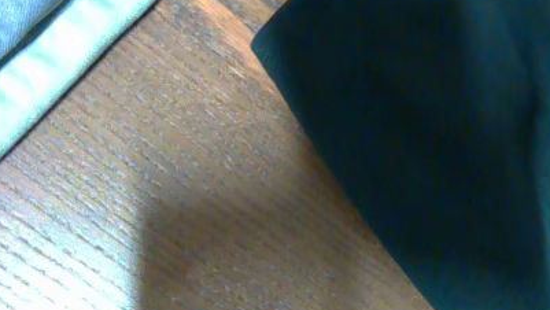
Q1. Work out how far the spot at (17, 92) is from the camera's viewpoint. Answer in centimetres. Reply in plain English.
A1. Along the camera's viewing axis, the spot at (17, 92) is 14.0cm out.

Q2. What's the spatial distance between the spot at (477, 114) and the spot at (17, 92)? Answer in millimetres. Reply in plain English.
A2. As the crow flies, the spot at (477, 114) to the spot at (17, 92) is 156mm.

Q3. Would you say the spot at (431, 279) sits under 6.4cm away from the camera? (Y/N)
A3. N.

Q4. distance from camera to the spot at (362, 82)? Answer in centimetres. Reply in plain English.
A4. The camera sees the spot at (362, 82) at a depth of 16.3cm.

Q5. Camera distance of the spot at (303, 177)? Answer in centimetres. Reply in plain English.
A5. The spot at (303, 177) sits 15.7cm from the camera.

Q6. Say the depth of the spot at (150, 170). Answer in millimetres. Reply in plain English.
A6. The spot at (150, 170) appears at a camera distance of 149mm.

